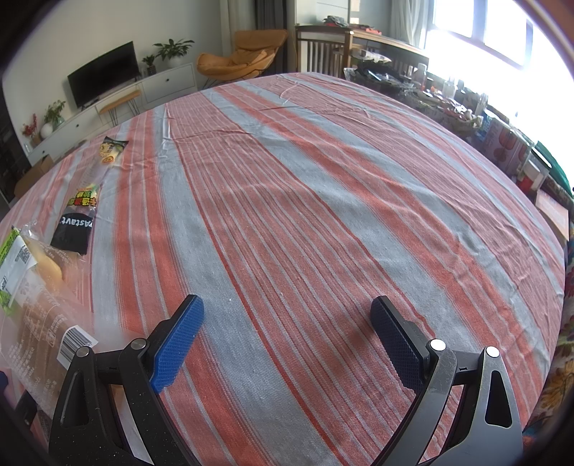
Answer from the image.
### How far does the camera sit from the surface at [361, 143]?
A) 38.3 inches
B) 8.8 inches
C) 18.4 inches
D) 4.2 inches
B

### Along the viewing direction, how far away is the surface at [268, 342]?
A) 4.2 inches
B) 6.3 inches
A

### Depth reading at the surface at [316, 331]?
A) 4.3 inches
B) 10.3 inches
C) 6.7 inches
A

